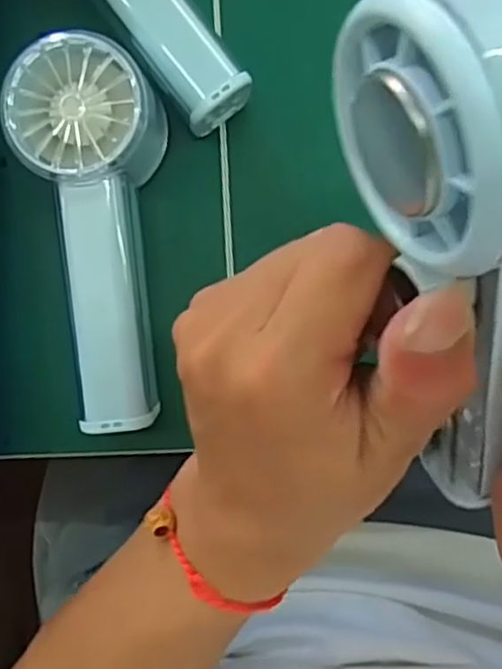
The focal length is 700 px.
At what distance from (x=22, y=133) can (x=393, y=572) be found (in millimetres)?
266

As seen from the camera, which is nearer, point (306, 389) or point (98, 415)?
point (306, 389)

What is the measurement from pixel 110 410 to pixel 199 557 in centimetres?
8.0

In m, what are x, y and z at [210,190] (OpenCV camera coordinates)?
(-0.018, -0.065, 0.310)

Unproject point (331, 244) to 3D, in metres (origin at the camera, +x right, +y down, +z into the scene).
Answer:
(0.019, -0.022, 0.168)

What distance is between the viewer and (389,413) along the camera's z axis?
0.168 metres

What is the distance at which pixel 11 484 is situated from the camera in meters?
0.528

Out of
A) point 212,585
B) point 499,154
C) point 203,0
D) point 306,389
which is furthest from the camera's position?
point 203,0

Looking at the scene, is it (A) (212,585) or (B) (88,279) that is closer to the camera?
(A) (212,585)

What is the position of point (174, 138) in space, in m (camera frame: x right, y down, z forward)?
(-0.034, -0.088, 0.305)

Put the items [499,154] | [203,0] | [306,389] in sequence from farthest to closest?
[203,0], [306,389], [499,154]

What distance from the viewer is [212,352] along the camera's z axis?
178 mm

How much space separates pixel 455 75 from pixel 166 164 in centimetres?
20.8

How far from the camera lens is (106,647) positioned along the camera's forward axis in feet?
0.845

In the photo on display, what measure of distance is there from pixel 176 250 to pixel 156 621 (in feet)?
0.491

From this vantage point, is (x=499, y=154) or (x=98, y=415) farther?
(x=98, y=415)

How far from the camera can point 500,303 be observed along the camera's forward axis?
0.166m

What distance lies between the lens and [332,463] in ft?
0.573

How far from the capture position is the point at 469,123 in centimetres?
11.5

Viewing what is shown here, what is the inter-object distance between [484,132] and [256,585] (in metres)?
0.153

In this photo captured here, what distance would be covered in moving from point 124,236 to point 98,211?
0.54 inches

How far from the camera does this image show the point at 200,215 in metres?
0.309

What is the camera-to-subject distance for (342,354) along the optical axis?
0.167m
